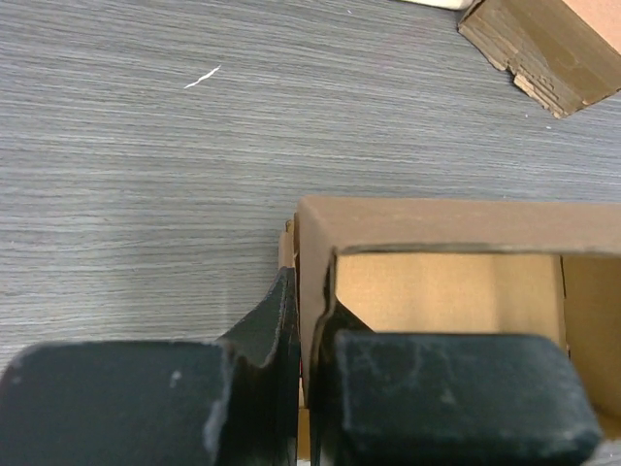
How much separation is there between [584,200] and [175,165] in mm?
296

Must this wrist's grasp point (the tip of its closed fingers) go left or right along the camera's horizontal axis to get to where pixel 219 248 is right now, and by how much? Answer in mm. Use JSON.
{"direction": "left", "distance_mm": 47}

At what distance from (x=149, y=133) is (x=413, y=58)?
0.184m

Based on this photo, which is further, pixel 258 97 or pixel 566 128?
pixel 566 128

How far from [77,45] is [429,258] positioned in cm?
23.4

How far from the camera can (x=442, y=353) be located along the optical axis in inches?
1.32

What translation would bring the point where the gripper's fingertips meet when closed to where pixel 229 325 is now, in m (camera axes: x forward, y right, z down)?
(0.057, -0.041, 0.031)

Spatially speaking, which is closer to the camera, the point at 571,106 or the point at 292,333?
the point at 292,333

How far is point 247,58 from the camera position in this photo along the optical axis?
233 millimetres

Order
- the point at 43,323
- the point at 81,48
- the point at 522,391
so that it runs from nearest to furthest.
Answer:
the point at 522,391 < the point at 43,323 < the point at 81,48

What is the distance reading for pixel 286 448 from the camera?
0.266 feet

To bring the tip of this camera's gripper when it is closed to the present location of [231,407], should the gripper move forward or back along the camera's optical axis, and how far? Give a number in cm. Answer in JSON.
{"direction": "back", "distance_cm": 11.0}

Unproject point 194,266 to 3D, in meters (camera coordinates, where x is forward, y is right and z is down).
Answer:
(0.206, -0.063, 0.017)

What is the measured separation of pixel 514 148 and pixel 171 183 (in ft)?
0.786

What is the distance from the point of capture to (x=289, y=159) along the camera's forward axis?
9.04 inches

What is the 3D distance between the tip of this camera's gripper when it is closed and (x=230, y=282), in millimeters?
74

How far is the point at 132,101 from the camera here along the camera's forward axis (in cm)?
21.0

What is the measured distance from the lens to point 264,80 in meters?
0.233

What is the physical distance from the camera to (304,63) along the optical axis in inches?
9.54

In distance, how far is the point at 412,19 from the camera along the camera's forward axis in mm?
271

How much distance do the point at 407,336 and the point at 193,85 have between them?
223 mm

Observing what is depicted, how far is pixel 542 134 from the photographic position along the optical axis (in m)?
0.288

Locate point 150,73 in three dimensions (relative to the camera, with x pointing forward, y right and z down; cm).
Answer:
(21.5, -9.1, -9.2)

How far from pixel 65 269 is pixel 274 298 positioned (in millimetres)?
137

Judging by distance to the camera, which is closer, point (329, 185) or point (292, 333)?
point (292, 333)

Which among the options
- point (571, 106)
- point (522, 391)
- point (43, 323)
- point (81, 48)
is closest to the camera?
point (522, 391)

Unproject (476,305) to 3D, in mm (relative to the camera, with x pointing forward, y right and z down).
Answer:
(231, 101, 43)
